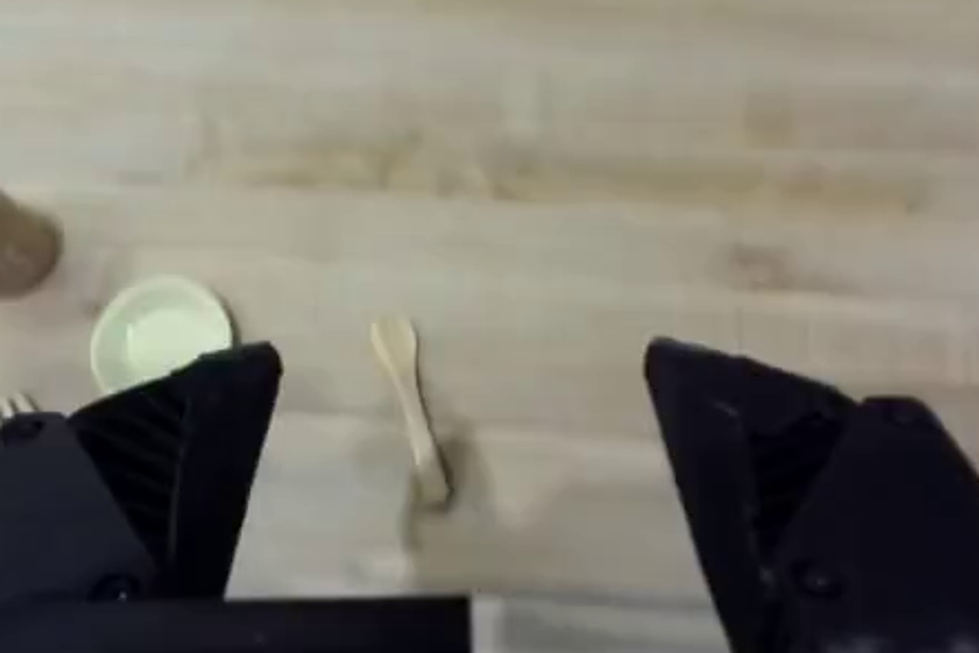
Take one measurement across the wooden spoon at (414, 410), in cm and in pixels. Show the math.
Physical size ≈ 10.9 cm
Edge pixels: (387, 316), (442, 505)
Size in pixels = √((442 − 387)² + (505 − 316)²) = 197 px
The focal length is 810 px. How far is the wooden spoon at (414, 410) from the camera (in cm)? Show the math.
Distance from the camera = focal length × physical size ÷ size in pixels = 810 × 10.9 ÷ 197 = 44.8 cm
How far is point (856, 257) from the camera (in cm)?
46.4
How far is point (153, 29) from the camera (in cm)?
52.3
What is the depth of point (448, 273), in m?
0.471
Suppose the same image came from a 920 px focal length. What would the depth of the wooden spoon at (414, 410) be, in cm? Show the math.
Distance from the camera = focal length × physical size ÷ size in pixels = 920 × 10.9 ÷ 197 = 50.9 cm
